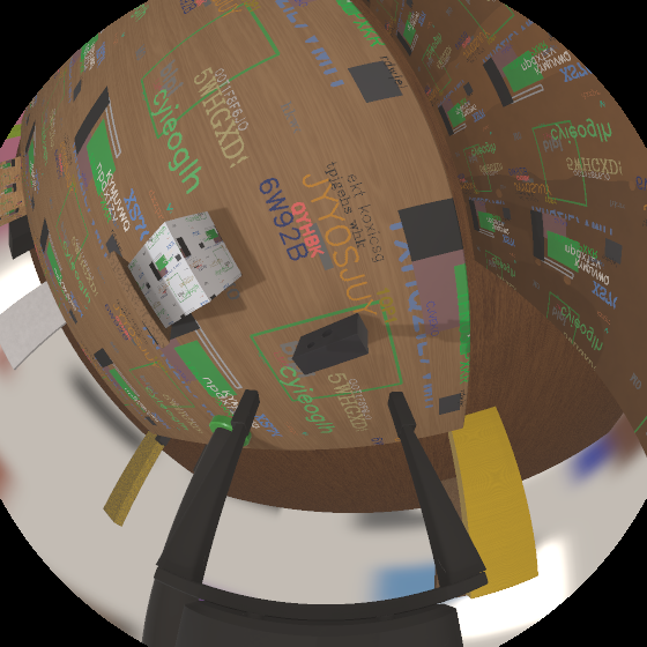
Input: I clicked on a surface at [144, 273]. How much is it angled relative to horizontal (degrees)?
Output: 0 degrees
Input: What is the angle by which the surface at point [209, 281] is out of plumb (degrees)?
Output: 0 degrees
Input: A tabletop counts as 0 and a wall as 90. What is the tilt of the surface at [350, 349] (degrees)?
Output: 0 degrees
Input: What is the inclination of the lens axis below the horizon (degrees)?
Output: 57 degrees
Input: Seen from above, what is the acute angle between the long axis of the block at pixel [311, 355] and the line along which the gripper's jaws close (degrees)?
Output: 31 degrees
